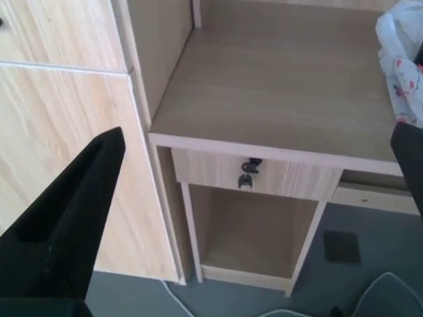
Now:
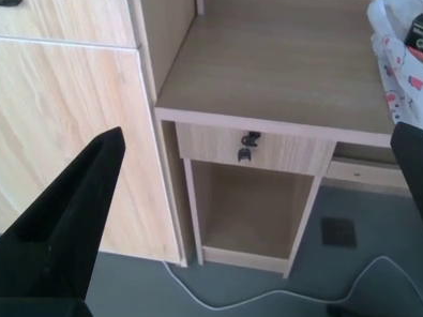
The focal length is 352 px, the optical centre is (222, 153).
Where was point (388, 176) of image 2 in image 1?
[396, 202]
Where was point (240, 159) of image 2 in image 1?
[240, 185]
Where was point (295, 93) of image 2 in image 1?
[298, 116]
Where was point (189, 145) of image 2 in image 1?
[186, 169]
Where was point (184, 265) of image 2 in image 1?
[183, 283]
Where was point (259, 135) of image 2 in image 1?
[261, 161]
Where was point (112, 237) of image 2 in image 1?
[109, 257]
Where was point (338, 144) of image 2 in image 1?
[345, 171]
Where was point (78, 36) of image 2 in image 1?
[65, 61]
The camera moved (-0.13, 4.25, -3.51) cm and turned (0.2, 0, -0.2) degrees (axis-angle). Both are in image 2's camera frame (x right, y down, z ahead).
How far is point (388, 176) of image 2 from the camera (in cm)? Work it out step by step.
Same point in image 1: (396, 202)
Lens distortion: small
With the camera's turn undone = (396, 202) rotated by (-0.2, 0, 0.2) degrees = (396, 204)
Disparity in y = 204 − 176 = 28 px
Pixels from centre = 204 − 153 = 51 px
Depth = (focal length × move down − pixels from centre × move ahead) ÷ disparity = (352 × 4.25 − 51 × (-3.51)) ÷ 28 = (1496 − (-179.01)) ÷ 28 = 1675.01 ÷ 28 = 59.8 cm
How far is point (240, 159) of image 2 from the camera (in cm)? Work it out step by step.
Same point in image 1: (240, 185)
Lens distortion: small
With the camera's turn undone = (240, 185) rotated by (-0.2, 0, 0.2) degrees = (240, 186)
Disparity in y = 186 − 159 = 27 px
Pixels from centre = 186 − 153 = 33 px
Depth = (focal length × move down − pixels from centre × move ahead) ÷ disparity = (352 × 4.25 − 33 × (-3.51)) ÷ 27 = (1496 − (-115.83)) ÷ 27 = 1611.83 ÷ 27 = 59.7 cm
